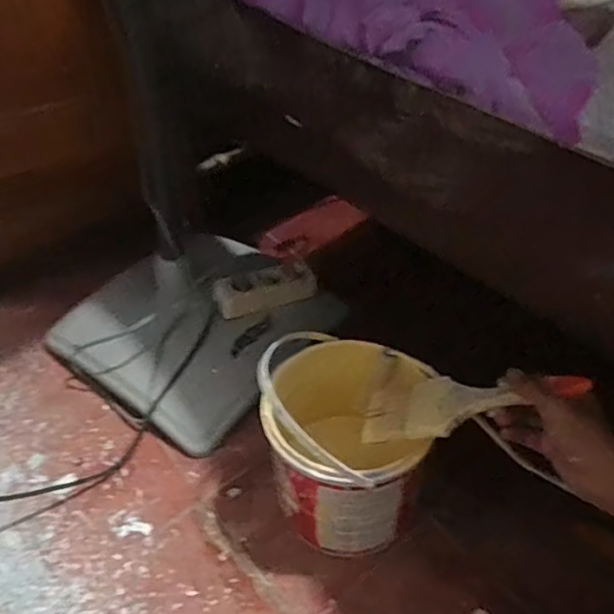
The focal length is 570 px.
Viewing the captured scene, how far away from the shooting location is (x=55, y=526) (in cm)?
69.3

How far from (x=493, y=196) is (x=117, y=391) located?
0.564 metres

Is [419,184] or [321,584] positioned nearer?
[419,184]

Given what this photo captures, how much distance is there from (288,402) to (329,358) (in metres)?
0.072

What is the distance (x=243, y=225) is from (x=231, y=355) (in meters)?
0.357

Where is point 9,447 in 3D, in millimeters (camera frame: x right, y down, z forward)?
(-401, 188, 772)

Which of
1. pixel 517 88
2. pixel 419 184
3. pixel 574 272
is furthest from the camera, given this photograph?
pixel 419 184

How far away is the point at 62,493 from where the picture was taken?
723 mm

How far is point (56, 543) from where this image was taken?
0.679 m

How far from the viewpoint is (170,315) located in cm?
84.8

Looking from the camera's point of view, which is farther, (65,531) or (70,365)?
(70,365)

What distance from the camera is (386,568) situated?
664 mm

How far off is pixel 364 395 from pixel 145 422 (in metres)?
0.320

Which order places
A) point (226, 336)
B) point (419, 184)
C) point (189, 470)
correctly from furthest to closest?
point (226, 336)
point (189, 470)
point (419, 184)

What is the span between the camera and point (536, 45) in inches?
14.20

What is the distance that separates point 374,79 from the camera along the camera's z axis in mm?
539

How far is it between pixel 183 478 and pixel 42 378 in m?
0.278

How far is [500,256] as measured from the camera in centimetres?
52.1

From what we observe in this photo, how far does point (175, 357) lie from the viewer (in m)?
0.816

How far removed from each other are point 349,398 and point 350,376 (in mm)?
27

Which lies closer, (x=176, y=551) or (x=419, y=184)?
(x=419, y=184)

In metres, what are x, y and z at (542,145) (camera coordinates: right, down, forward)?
(0.182, -0.125, 0.443)

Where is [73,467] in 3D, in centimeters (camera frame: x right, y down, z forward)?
(-30.6, 21.1, 75.2)
